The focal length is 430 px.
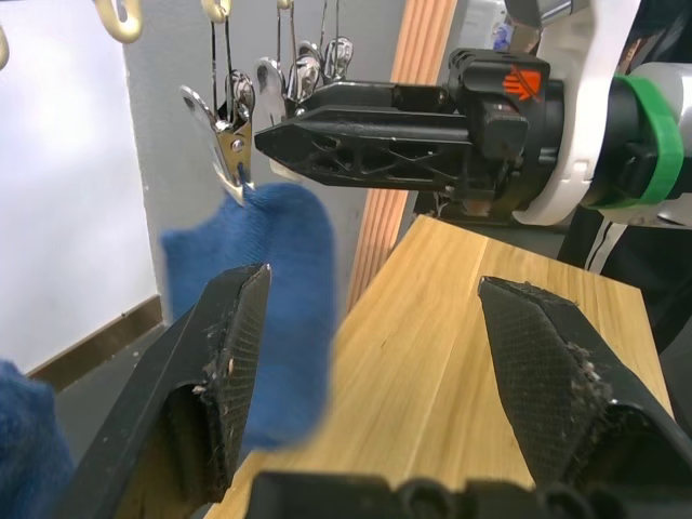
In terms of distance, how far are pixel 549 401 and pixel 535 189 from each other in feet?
0.317

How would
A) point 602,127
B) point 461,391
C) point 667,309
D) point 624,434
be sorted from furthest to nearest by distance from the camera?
point 667,309 > point 461,391 > point 602,127 > point 624,434

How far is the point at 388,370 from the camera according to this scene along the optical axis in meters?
0.336

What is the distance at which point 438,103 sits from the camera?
160 millimetres

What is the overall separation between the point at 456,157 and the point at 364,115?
33 mm

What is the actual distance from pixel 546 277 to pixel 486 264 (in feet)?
0.229

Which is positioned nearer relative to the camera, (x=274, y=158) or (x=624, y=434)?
(x=624, y=434)

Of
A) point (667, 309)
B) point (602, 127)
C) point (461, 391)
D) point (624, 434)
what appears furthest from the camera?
point (667, 309)

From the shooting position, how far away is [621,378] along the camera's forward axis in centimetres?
6.4

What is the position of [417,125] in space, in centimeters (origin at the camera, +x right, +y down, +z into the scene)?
(2.2, -4.3, 13.6)

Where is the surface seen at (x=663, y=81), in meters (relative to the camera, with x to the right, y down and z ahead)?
(0.107, -0.061, 0.142)

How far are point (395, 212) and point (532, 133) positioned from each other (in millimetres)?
420

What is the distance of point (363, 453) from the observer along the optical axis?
0.918 feet

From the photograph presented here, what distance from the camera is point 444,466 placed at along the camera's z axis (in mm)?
280

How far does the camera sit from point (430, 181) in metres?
0.144

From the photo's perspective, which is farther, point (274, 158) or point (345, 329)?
point (345, 329)

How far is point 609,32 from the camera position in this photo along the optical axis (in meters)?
0.124

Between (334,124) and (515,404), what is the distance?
9.8cm

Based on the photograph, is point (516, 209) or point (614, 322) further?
point (614, 322)

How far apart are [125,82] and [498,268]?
28.87 inches

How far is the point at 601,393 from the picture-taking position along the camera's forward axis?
0.062m

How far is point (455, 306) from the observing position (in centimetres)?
41.5

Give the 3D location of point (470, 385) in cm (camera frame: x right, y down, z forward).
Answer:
(9.8, 9.9, 33.7)
